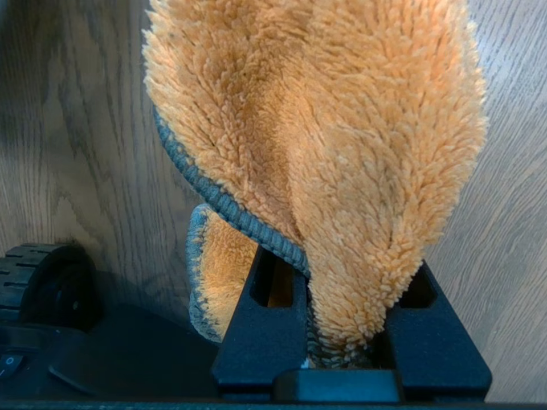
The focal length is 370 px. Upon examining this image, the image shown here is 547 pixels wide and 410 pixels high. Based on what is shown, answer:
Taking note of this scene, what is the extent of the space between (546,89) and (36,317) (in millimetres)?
632

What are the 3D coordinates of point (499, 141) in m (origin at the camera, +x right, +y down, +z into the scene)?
(0.265, -0.075, 0.409)

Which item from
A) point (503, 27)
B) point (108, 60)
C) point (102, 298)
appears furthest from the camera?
point (102, 298)

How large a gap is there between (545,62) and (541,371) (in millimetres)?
471

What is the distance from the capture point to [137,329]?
0.492 meters

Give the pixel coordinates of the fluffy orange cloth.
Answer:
[334,142]

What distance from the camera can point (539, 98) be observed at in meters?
0.385

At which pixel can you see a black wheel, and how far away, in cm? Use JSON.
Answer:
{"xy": [31, 278], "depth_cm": 42.6}

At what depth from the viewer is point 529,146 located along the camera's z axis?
0.409m

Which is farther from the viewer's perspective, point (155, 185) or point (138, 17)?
point (155, 185)

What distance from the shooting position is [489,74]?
0.379 metres

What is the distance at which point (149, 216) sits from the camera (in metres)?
0.493

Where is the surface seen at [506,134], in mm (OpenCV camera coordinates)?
(271, -82, 404)

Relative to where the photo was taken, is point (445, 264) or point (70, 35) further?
point (445, 264)

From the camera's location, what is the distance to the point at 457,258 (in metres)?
0.482

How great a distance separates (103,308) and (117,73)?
1.140 ft

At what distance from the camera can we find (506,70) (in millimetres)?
376

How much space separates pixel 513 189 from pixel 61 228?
59.3 centimetres

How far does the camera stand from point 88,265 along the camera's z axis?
1.743 ft
